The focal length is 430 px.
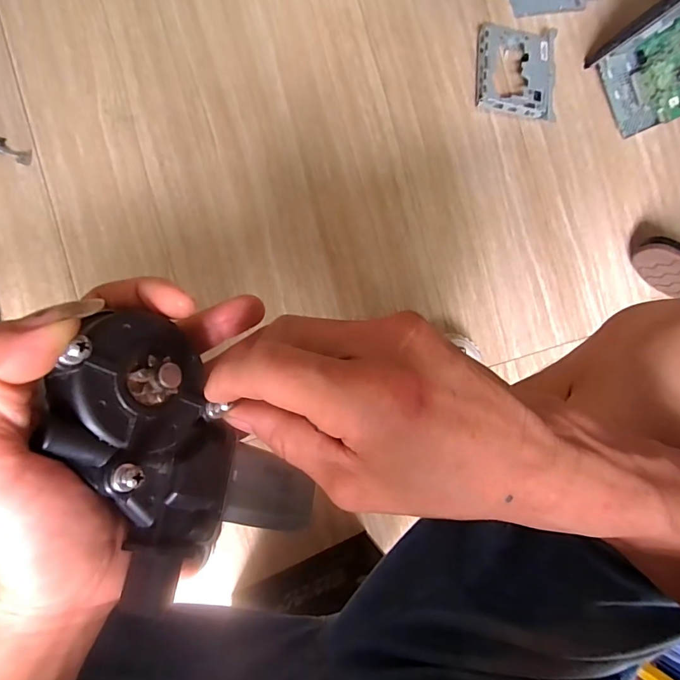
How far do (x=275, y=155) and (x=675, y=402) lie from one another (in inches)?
23.95

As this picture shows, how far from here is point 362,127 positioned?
0.713 m

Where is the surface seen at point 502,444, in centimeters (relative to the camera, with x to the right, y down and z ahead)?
(6.0, 3.9, 16.0)

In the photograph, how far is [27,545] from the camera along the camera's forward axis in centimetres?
12.4

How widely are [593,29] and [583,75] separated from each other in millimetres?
84

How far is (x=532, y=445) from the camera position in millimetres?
166

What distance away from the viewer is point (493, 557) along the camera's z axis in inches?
13.64

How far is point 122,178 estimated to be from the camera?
2.047 ft

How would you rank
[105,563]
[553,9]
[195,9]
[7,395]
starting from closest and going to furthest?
[7,395] → [105,563] → [195,9] → [553,9]

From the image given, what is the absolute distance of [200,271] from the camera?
635 mm

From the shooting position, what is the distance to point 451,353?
0.155 meters

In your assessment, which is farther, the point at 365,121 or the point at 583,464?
the point at 365,121

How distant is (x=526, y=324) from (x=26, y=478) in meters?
0.759

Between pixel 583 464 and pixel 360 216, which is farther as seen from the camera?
pixel 360 216

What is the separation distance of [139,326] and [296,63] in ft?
2.245

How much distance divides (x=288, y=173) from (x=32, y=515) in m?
0.642

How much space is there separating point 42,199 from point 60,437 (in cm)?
61.1

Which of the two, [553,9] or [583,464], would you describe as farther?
[553,9]

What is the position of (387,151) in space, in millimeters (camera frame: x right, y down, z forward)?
(77, -311, 723)

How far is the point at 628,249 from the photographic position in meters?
0.797

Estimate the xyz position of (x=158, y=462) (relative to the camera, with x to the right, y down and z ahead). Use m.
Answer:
(-0.072, 0.048, 0.164)

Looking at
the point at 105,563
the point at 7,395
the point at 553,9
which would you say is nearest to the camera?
the point at 7,395

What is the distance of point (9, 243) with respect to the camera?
1.897 feet
